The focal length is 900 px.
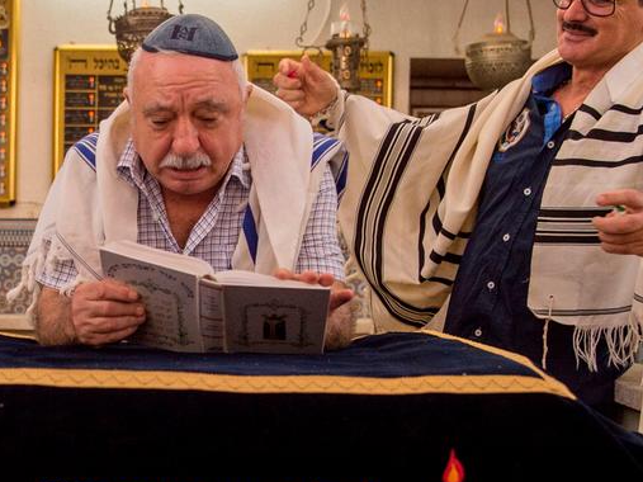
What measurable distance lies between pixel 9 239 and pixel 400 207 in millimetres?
4495

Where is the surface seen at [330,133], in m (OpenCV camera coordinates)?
(0.03, -0.33, 2.74)

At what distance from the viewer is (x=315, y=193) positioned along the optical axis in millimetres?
2086

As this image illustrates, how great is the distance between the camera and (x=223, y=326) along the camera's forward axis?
169cm

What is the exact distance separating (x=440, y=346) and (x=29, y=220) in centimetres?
528

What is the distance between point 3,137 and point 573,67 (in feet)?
16.2

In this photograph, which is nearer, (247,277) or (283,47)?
(247,277)

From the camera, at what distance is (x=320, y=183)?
2.11 meters

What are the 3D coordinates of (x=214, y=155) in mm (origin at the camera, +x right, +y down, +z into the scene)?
(-228, -183, 1922)

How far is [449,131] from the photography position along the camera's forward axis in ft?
8.55

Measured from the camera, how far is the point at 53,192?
2.11m

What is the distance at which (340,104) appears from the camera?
270 centimetres

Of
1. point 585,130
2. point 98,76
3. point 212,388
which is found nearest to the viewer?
point 212,388

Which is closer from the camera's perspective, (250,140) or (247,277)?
(247,277)

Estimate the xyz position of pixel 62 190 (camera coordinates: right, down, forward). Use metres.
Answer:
(-0.59, -0.11, 2.03)

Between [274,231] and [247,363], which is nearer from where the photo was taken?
[247,363]

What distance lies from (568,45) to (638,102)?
23 cm

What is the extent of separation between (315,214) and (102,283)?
571 millimetres

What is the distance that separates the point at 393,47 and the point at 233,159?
184 inches

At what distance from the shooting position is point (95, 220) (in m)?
1.98

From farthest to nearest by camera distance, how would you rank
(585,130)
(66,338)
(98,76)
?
(98,76) → (585,130) → (66,338)

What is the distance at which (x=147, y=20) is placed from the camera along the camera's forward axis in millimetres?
4397

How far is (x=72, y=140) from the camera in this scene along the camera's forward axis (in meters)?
6.50
